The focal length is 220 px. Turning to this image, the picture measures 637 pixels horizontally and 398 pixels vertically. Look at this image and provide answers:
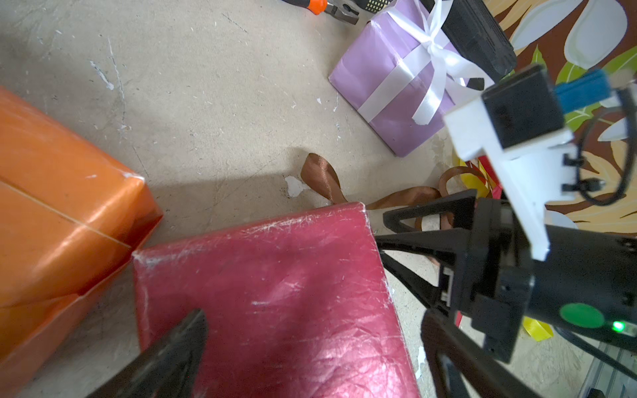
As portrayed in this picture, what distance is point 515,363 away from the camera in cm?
29.1

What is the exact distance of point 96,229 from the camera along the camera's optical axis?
9.0 cm

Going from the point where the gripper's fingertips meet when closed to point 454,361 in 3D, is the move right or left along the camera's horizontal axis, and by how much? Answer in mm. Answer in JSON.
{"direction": "right", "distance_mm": 46}

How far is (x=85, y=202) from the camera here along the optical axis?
8.9 centimetres

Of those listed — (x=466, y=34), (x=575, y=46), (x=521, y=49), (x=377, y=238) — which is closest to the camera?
(x=377, y=238)

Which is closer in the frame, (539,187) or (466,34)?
(539,187)

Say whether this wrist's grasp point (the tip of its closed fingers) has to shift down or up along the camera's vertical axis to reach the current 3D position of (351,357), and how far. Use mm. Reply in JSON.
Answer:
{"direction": "down", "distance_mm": 20}

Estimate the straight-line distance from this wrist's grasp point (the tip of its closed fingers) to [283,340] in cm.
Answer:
1.7

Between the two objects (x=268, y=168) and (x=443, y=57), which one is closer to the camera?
(x=268, y=168)

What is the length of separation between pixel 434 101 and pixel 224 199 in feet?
0.73

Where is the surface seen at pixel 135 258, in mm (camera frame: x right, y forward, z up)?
(-75, 93, -24)

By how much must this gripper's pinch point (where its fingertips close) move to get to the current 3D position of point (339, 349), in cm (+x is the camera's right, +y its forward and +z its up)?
(1.1, 0.8, -1.6)

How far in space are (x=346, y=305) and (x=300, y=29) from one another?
313mm

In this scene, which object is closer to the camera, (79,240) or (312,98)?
(79,240)

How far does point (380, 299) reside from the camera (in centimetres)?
12.0

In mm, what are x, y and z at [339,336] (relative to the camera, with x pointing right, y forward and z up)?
(11, 105, -61)

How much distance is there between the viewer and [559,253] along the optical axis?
12.4cm

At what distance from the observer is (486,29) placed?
41.3 centimetres

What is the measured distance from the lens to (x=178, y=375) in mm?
81

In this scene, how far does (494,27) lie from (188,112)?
1.892 ft

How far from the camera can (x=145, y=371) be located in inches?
2.49

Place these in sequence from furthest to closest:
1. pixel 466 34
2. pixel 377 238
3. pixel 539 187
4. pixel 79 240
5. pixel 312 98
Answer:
pixel 466 34
pixel 312 98
pixel 377 238
pixel 539 187
pixel 79 240

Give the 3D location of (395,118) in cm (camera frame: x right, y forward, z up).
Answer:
(9.2, 26.2, 8.6)

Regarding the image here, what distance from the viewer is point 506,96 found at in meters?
0.11

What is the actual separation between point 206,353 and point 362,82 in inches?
10.53

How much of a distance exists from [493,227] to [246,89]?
236mm

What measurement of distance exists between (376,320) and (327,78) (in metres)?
0.26
